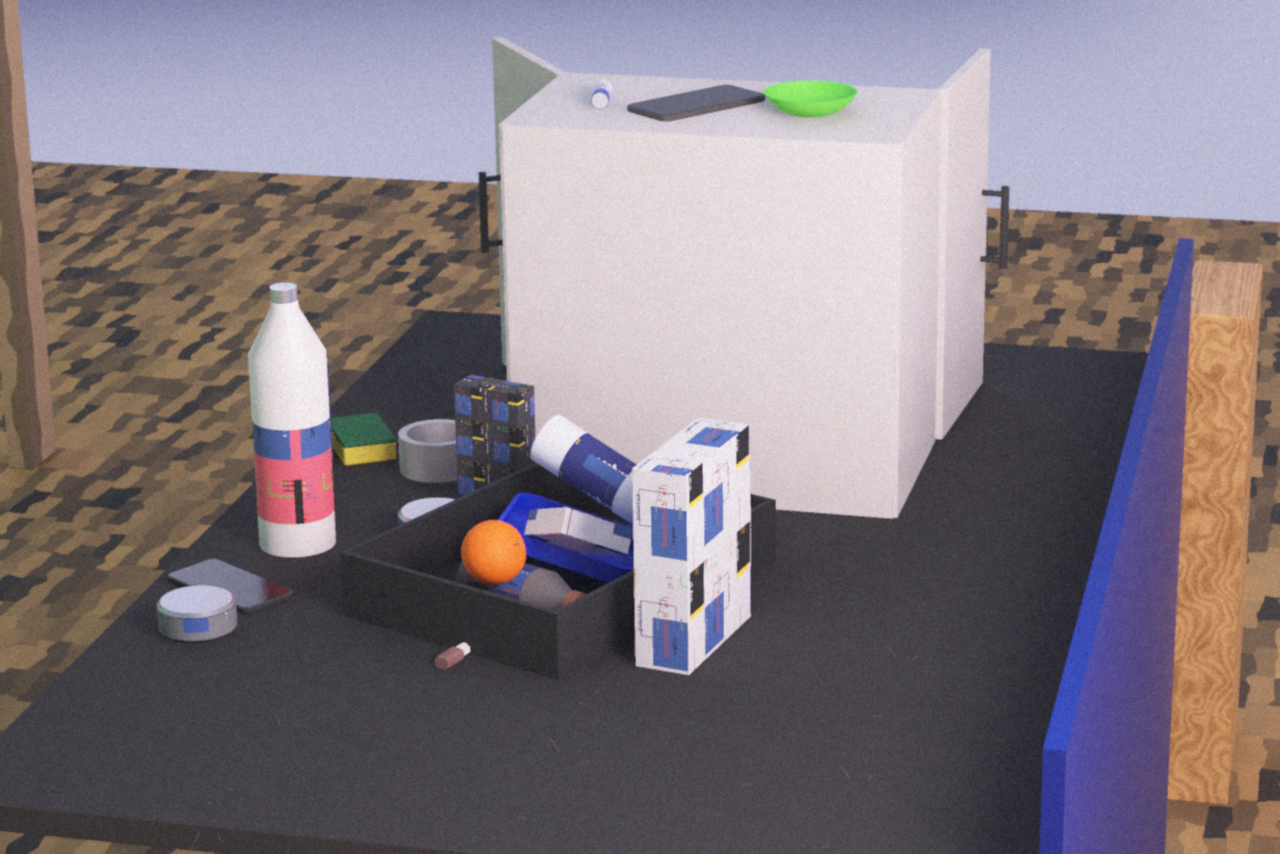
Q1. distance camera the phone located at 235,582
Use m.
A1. 3.43 m

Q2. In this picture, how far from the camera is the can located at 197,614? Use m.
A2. 3.28 m

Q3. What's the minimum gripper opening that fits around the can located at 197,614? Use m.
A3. 0.08 m

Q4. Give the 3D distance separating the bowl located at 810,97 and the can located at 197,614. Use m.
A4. 0.97 m

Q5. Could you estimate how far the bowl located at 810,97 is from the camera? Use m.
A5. 3.64 m

